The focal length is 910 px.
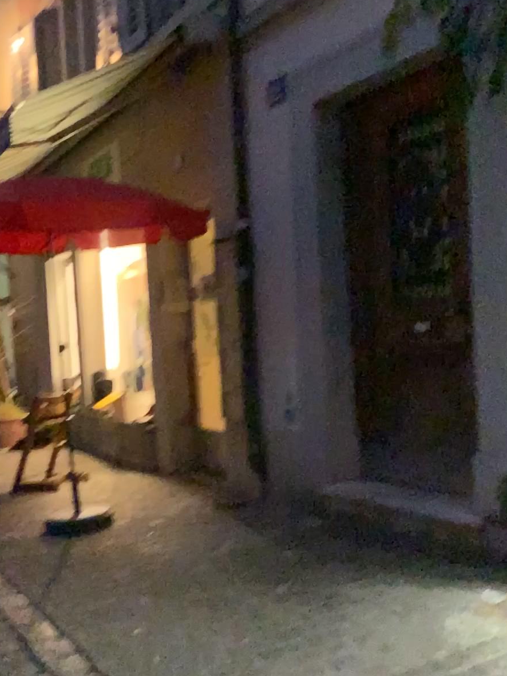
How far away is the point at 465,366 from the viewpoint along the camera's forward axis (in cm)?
466

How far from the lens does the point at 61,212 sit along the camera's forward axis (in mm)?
4811

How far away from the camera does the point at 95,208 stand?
4825 millimetres

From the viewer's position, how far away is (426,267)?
484 centimetres

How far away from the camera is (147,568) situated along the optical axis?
14.4ft

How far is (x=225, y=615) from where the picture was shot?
3678 millimetres

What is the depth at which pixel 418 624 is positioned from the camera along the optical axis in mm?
3410

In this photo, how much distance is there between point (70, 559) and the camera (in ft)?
15.2

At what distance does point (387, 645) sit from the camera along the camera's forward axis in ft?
10.7
